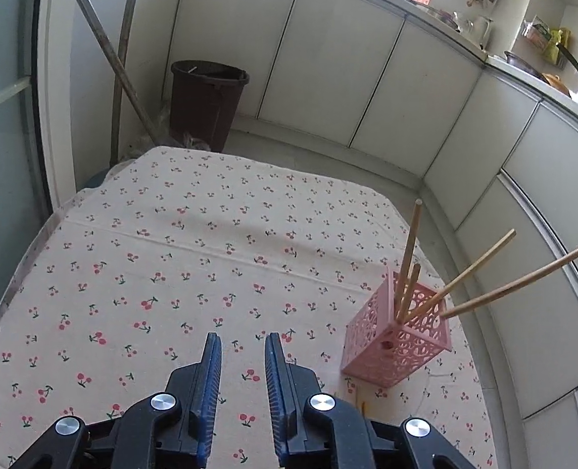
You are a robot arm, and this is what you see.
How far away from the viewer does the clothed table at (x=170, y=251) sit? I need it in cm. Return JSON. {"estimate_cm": 35.6}
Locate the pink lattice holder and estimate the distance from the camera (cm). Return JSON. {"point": [395, 336], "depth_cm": 26.4}
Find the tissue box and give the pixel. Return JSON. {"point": null}
